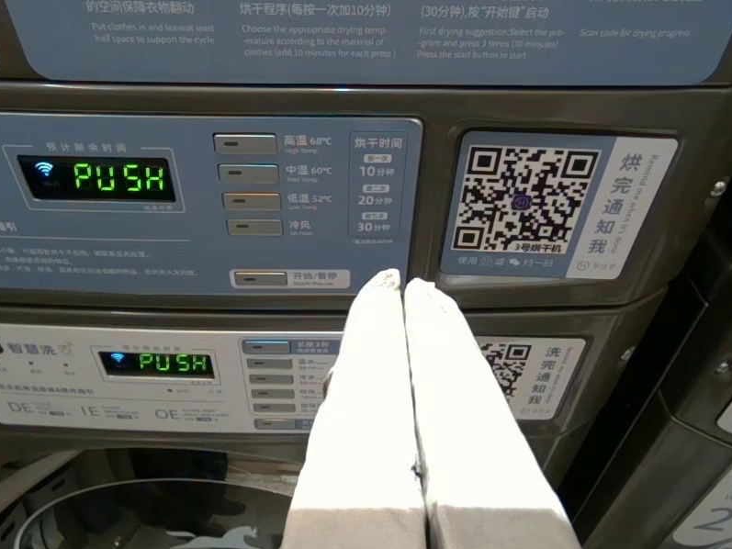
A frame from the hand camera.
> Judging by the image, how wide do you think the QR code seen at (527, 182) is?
roughly 61 mm
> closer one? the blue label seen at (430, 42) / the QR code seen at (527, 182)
the blue label
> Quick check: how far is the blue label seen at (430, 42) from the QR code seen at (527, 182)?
roughly 86 mm
